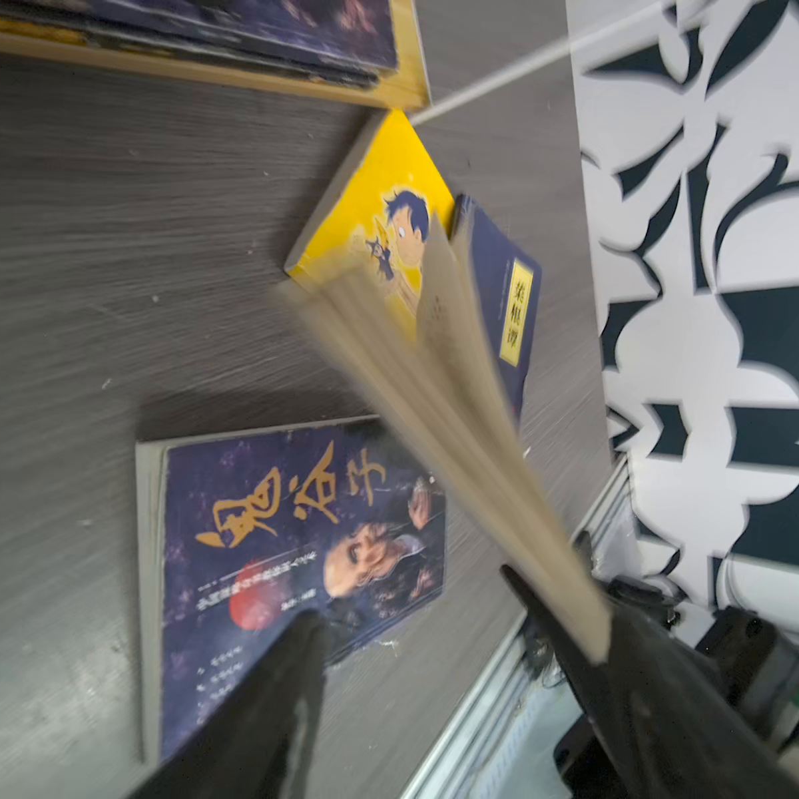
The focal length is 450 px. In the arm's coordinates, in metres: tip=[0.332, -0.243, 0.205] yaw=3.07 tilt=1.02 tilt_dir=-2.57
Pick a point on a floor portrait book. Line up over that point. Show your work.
Floor portrait book: pixel (292, 527)
Where the gripper would land: (150, 523)
Offset right in the image ≈ 0.071 m
Offset up in the image ≈ -0.014 m
Image right, in the arm's axes = (cos(yaw), sin(yaw)) = (cos(3.07), sin(3.07)) = (-0.997, 0.072)
Image up, in the arm's axes = (-sin(yaw), cos(yaw)) = (-0.072, -0.997)
Move = offset right * image right + offset up * image up = 0.071 * (-0.997, 0.072) + (-0.014) * (-0.072, -0.997) = (-0.070, 0.019) m
Target = tip + move = (0.332, -0.243) + (-0.070, 0.019) = (0.262, -0.224) m
Distance to move = sqrt((-0.070)^2 + 0.019^2) = 0.073 m
Lined up already (within 0.02 m)? 0.073 >= 0.02, so no
